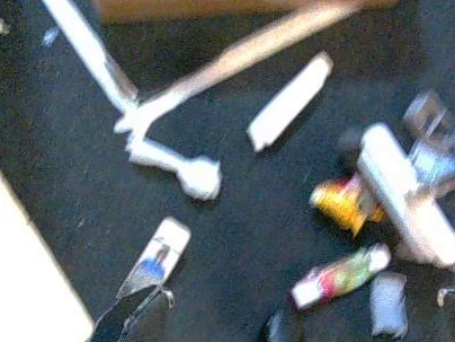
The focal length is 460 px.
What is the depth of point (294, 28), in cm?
70.9
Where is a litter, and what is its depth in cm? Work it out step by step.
Location: (293, 97)
Edges: (279, 92), (301, 111)
Size in pixels = sqrt((301 - 279)**2 + (111 - 92)**2) = 29 px
True size ~ 4.3 cm
Distance from the camera = focal length * true size / size in pixels = 460 * 4.3 / 29 = 68.2 cm
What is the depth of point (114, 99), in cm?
66.3
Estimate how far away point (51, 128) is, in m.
0.65
